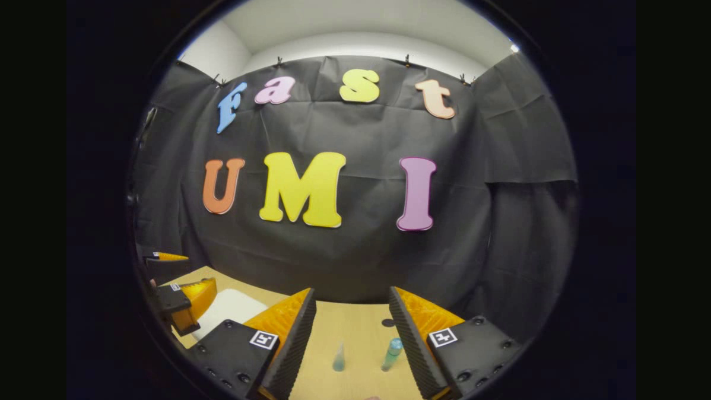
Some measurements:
| camera-to-surface at [318, 363] distance (cm) | 33.2 |
| measured distance the surface at [253, 148] to the surface at [324, 297] (cm) | 89.0 |
| the surface at [253, 148] distance from viewpoint (cm) | 85.8 |
